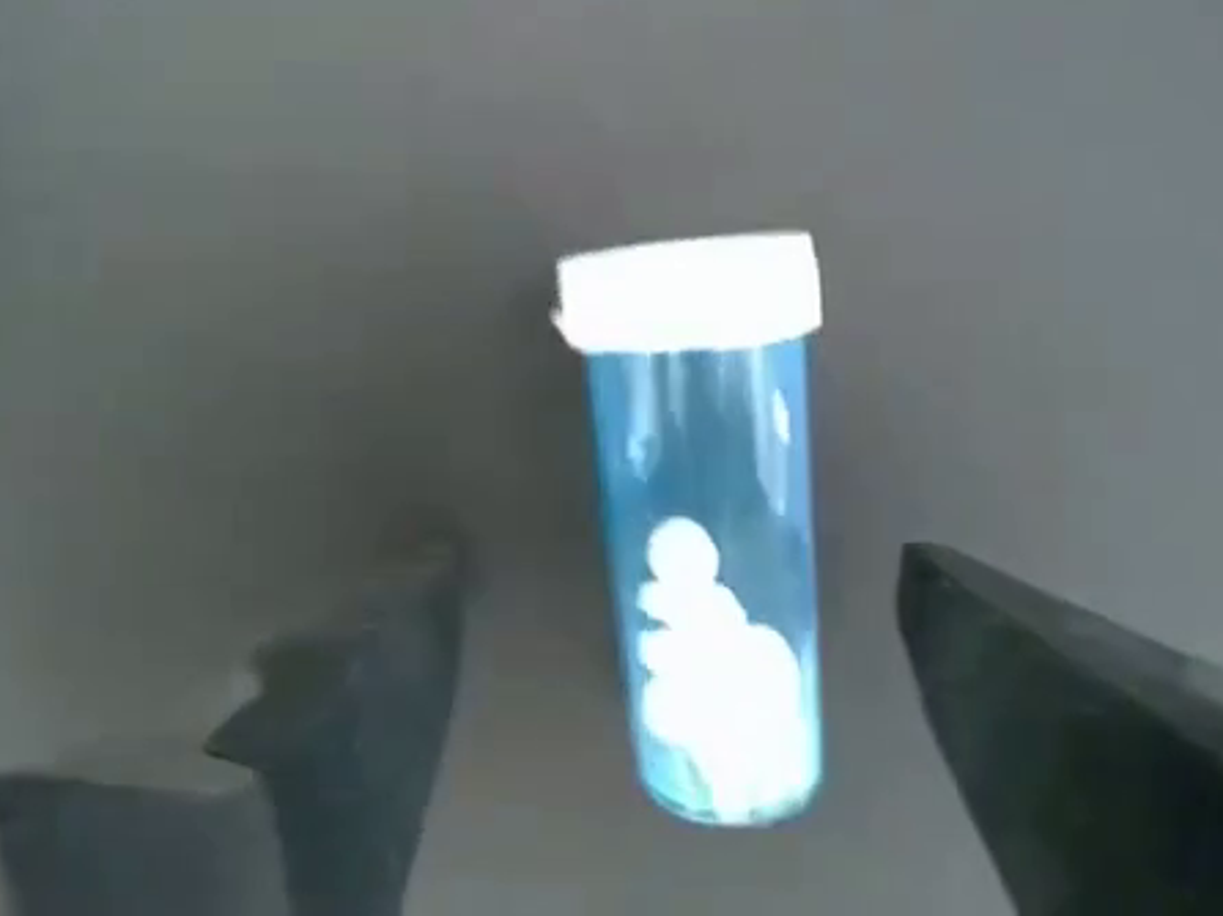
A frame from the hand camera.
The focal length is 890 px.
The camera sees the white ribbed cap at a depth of 8.6 cm.
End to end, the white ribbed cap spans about 2.7 cm.
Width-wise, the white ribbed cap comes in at 1.1 cm.
